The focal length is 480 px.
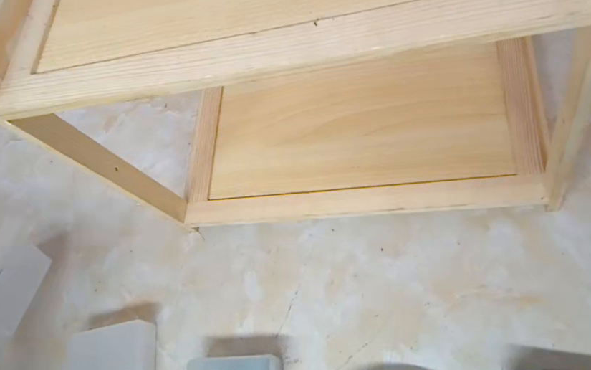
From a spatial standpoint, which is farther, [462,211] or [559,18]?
[462,211]

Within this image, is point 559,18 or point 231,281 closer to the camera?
point 559,18

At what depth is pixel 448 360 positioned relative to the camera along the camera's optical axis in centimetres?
34.8

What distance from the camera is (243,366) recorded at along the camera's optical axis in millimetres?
370

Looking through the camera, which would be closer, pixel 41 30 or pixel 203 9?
pixel 203 9

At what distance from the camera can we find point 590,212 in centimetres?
35.0

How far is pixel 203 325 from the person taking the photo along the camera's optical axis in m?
0.419

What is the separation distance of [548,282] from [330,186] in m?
0.173

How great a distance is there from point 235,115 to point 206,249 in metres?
0.120

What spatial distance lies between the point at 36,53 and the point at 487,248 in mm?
328

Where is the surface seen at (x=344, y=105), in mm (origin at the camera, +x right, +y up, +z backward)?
(45, 68, -428)

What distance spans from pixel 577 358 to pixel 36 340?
17.88 inches

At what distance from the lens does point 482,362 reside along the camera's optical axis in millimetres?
341

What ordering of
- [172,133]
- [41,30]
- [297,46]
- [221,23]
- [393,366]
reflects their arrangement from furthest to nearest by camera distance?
[172,133], [393,366], [41,30], [221,23], [297,46]

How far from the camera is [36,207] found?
53.6 centimetres

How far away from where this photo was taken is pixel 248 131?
17.76 inches

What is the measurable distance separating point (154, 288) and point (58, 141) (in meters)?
0.179

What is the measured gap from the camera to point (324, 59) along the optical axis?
0.209 metres

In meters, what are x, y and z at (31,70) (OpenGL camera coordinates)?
(-0.148, 0.061, -0.270)

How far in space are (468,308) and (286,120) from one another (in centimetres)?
21.2

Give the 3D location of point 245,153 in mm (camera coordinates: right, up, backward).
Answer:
(-45, 28, -444)

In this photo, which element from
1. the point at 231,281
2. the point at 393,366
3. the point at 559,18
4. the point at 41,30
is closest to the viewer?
the point at 559,18

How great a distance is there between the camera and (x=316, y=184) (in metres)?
0.409
